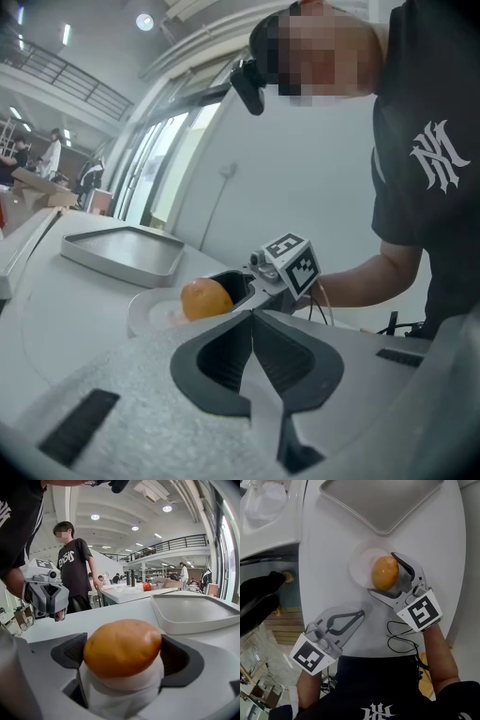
The camera sees the point at (x=305, y=273) at a depth of 17.7 centimeters.
The point at (x=286, y=265) lies at a distance from the bun at (x=205, y=300) of about 10.6 centimeters.
In camera coordinates, the point at (x=228, y=124) has a depth of 79.4 centimeters.
The distance of the point at (x=128, y=174) from the point at (x=228, y=124) is about 220.0 centimeters.
The depth of the bun at (x=205, y=300) is 16.1 centimeters.
